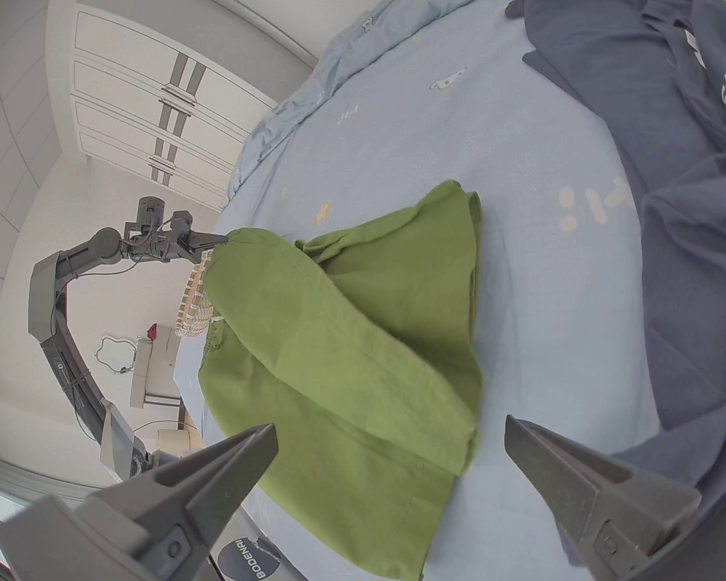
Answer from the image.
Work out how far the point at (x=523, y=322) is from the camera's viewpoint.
4.6 inches
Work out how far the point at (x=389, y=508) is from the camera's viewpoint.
4.7 inches
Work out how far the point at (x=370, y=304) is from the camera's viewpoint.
6.5 inches
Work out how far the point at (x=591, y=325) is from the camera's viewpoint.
3.6 inches
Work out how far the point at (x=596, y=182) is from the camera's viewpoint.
4.1 inches
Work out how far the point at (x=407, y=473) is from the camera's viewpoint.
5.0 inches
